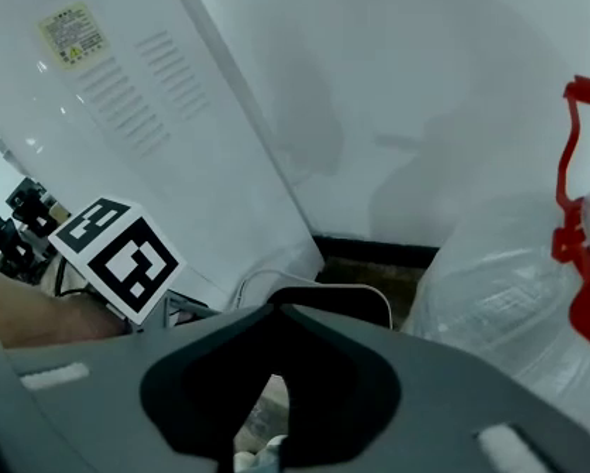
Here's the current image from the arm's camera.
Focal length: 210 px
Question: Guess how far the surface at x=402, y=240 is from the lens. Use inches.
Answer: Close to 18.7 in.

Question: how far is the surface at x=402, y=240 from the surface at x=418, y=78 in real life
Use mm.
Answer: About 359 mm, straight-line.

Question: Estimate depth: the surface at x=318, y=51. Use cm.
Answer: Depth: 20.7 cm.

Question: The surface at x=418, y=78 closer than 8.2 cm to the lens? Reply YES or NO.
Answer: NO

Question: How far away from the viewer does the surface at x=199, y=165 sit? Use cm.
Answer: 25.9 cm from the camera.

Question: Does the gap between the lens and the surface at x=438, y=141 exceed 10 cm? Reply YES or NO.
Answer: YES

